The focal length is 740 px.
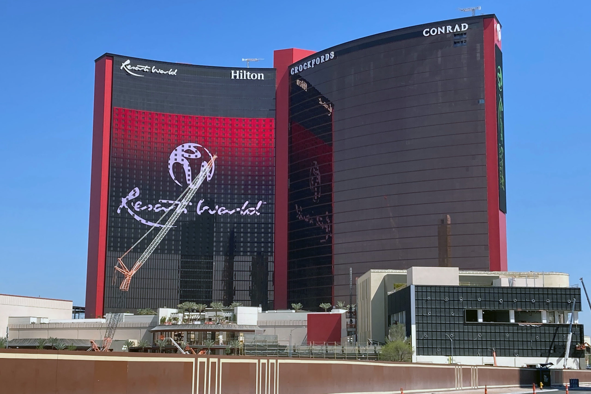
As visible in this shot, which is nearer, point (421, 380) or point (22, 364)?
point (22, 364)

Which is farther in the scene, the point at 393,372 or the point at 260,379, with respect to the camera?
the point at 393,372

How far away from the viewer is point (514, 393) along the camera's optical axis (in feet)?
222

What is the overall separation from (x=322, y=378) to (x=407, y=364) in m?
14.0

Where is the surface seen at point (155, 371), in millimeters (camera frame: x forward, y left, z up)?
(46812, 8831, -11040)

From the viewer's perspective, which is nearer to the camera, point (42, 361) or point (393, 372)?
point (42, 361)

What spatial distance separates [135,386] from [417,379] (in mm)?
33733

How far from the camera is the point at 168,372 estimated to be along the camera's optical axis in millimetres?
47406

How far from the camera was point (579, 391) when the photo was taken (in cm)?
7469

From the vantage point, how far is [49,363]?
1641 inches

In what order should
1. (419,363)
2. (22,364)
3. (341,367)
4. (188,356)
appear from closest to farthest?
(22,364) → (188,356) → (341,367) → (419,363)

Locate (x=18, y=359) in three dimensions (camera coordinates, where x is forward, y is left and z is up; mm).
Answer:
(40219, 15017, -8846)

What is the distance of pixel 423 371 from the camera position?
71938 mm

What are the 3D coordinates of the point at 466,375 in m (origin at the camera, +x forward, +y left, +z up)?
(77.38, -17.87, -18.66)

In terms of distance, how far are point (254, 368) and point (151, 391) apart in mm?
8771

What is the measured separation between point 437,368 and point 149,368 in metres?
36.8

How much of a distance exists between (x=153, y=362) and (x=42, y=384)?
24.8 feet

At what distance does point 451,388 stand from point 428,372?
4.44m

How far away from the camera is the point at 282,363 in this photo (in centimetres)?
5525

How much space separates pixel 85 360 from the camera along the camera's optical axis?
43.5m

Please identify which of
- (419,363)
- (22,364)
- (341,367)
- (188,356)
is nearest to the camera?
(22,364)

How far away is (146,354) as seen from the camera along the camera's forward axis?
4684cm

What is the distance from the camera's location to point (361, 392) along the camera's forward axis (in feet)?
207
